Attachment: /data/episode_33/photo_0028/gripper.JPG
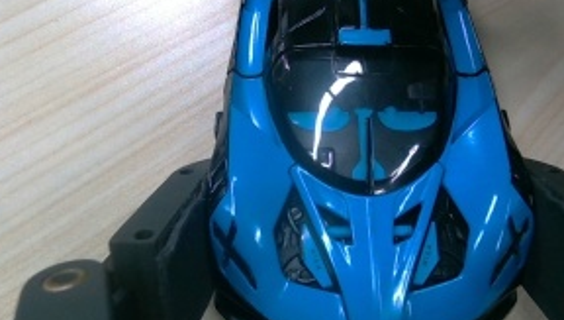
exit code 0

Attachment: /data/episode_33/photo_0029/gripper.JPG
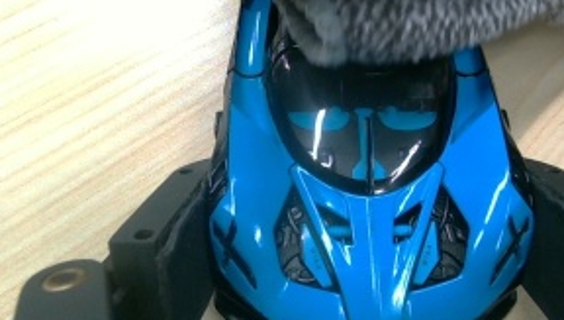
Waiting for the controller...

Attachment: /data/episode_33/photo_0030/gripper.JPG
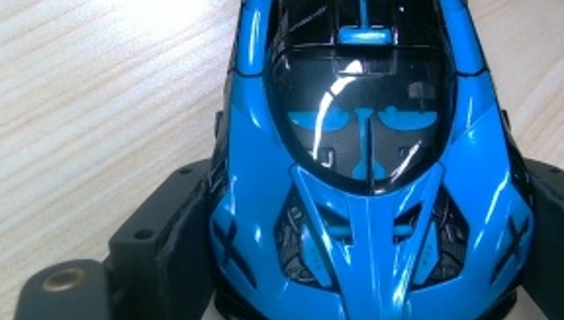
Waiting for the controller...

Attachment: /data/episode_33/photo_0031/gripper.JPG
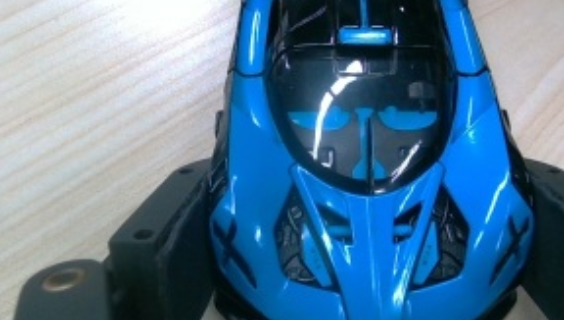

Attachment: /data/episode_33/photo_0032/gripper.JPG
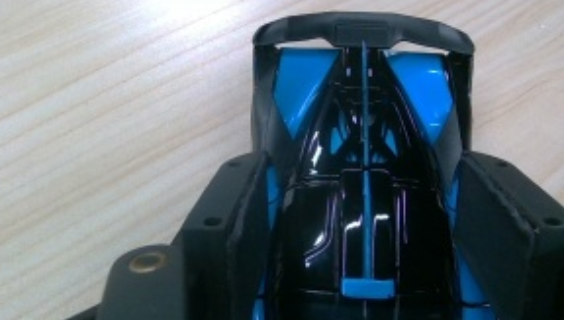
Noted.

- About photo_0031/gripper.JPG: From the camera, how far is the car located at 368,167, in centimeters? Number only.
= 7.8
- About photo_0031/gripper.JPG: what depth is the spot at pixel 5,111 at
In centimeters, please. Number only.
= 13.5
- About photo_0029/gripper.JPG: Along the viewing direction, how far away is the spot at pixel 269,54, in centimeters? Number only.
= 9.3
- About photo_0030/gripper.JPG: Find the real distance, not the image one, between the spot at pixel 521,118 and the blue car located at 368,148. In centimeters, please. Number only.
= 6.7
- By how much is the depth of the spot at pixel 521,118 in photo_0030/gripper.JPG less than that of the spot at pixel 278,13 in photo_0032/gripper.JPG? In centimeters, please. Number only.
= 6.7
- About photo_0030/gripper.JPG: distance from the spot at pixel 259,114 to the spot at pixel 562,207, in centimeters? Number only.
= 5.8
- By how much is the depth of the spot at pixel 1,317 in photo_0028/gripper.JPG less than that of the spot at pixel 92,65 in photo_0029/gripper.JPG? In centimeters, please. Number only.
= 3.8
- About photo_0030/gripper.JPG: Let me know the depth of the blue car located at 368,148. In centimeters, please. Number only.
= 8.1
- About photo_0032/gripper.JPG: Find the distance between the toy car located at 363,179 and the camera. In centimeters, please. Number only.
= 9.0
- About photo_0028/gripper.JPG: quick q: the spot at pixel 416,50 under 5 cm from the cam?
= no
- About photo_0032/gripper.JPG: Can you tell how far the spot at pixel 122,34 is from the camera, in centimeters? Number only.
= 18.3
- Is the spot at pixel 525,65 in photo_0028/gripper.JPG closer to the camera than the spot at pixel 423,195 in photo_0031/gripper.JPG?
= no
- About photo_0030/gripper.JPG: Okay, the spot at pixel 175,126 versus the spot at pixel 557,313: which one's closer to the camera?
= spot at pixel 557,313
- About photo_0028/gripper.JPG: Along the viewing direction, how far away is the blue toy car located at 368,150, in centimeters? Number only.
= 8.0
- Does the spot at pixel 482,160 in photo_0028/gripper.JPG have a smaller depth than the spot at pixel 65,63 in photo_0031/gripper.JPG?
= yes
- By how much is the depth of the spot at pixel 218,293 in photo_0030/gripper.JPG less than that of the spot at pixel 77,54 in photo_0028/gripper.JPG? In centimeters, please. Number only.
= 6.4
